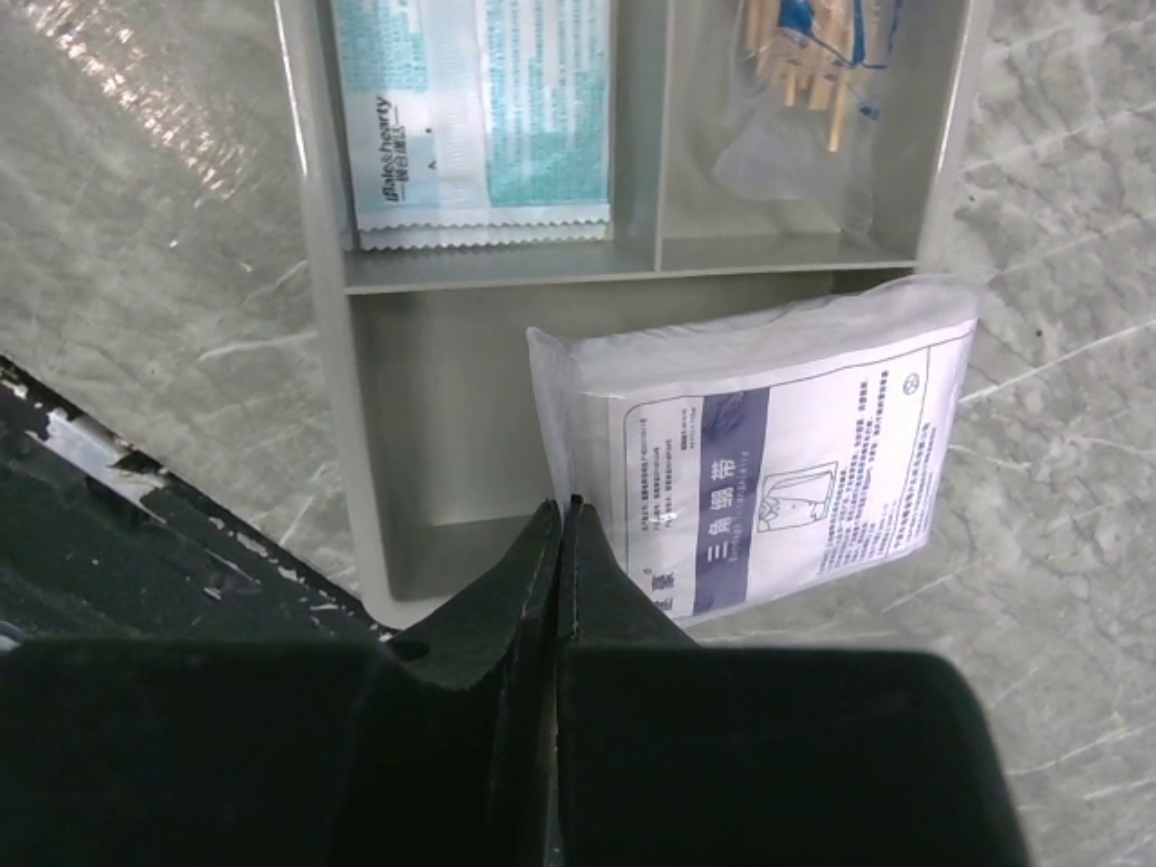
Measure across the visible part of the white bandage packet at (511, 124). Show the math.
Physical size ≈ 5.9 cm
Edges: (345, 124), (607, 124)
Size in pixels = 607 - 345 = 262 px
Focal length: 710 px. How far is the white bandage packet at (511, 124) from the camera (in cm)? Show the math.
Depth = focal length × physical size / size in pixels = 710 × 5.9 / 262 = 16.0 cm
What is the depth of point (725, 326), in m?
0.154
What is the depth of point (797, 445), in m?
0.163
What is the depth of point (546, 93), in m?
0.159
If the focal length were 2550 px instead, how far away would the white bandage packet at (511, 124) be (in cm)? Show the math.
Depth = focal length × physical size / size in pixels = 2550 × 5.9 / 262 = 57.4 cm
